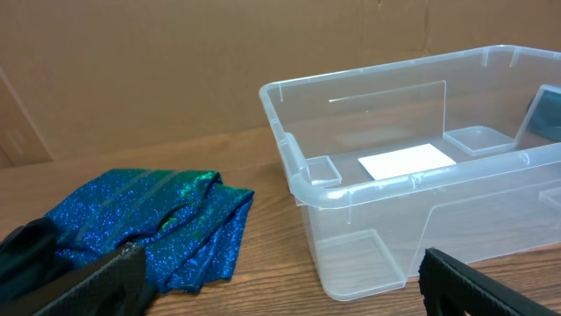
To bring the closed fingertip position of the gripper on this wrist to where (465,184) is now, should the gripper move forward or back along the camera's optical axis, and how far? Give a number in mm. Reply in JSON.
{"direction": "forward", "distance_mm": 113}

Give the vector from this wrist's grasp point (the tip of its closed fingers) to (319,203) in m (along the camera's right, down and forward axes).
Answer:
(0.024, -0.006, 0.083)

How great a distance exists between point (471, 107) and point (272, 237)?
1.274 feet

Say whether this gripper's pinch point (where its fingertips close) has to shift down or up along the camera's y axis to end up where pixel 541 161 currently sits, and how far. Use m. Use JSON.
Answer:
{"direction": "up", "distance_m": 0.033}

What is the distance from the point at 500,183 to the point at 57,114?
0.714m

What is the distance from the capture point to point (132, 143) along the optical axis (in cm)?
60.7

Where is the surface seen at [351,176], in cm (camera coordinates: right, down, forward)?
(9.8, 2.5, 40.9)

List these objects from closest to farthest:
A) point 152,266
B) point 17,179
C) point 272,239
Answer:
point 152,266, point 272,239, point 17,179

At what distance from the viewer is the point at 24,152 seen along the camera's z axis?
59.0cm

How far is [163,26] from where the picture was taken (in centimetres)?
51.0

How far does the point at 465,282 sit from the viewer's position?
0.072 metres

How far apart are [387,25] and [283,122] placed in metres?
0.322

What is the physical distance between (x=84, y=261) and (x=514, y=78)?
61.1 centimetres

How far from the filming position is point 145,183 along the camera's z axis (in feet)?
1.223

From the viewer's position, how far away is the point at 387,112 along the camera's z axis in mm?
442

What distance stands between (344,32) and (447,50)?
0.234m

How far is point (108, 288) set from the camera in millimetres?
77

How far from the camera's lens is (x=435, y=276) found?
0.086 m

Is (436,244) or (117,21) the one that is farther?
(117,21)

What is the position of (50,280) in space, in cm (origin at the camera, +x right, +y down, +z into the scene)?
(-25.1, 13.1, 30.5)

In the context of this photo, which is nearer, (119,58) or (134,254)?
(134,254)

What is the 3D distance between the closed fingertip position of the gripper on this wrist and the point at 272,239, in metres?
0.246

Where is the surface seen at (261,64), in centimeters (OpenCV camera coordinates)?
(-4.1, -18.7, 56.2)

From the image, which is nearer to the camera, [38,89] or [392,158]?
[392,158]

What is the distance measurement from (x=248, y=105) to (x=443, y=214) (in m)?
0.453

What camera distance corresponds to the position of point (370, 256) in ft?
0.752

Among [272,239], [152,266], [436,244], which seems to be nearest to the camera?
[436,244]
